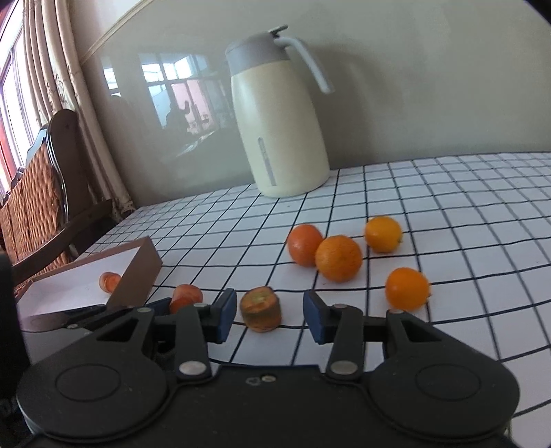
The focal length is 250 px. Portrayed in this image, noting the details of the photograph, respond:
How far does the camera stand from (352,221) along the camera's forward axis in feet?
0.97

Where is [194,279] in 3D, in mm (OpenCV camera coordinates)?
(-87, 54, 289)

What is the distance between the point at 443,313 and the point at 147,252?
327 millimetres

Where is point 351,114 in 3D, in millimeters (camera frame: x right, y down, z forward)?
(156, -227, 437)

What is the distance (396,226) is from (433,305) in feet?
0.27

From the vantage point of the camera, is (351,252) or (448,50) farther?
(448,50)

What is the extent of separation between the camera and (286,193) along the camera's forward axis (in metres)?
0.41

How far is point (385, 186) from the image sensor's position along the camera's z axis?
0.35 meters

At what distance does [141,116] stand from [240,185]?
342 mm

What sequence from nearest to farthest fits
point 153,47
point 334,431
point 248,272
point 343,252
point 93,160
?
point 334,431
point 343,252
point 248,272
point 153,47
point 93,160

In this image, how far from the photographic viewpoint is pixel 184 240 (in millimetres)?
392

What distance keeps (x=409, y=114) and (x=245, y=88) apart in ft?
1.00

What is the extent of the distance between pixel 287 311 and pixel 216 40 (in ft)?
1.78

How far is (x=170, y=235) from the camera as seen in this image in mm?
431

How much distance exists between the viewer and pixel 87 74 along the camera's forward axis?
552mm

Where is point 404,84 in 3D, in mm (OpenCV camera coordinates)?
(249, -276, 370)

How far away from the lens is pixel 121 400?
4.0 centimetres

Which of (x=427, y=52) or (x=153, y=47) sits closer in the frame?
(x=427, y=52)

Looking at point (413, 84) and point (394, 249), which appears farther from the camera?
point (413, 84)

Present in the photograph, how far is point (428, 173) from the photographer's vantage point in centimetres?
34.7

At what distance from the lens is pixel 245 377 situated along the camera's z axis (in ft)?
0.18

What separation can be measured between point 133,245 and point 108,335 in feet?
0.93

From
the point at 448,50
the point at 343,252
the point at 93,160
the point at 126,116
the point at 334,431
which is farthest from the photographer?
the point at 93,160
